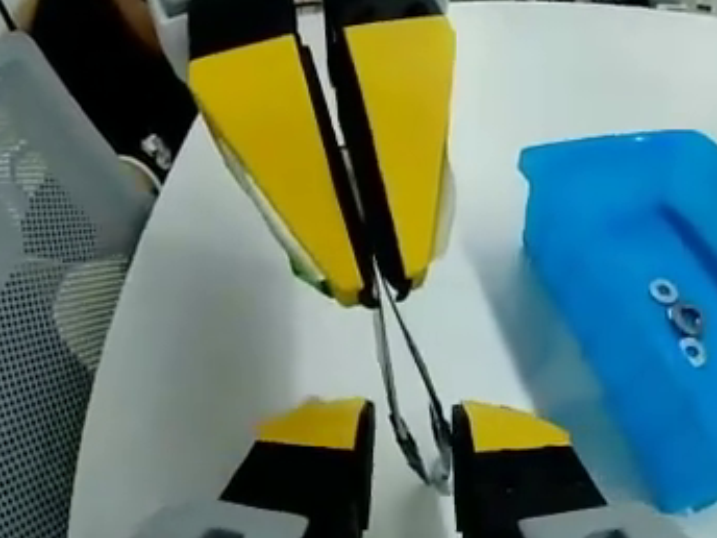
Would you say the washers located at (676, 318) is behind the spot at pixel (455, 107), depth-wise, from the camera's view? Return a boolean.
false

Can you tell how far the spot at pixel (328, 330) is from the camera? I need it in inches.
7.5 in

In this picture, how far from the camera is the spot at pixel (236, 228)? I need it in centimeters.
24.7 cm

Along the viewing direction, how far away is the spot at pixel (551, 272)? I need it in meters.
0.181 m

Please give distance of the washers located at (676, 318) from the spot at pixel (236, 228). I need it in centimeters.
23.2 cm

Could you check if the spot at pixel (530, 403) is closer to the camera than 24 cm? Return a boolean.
true

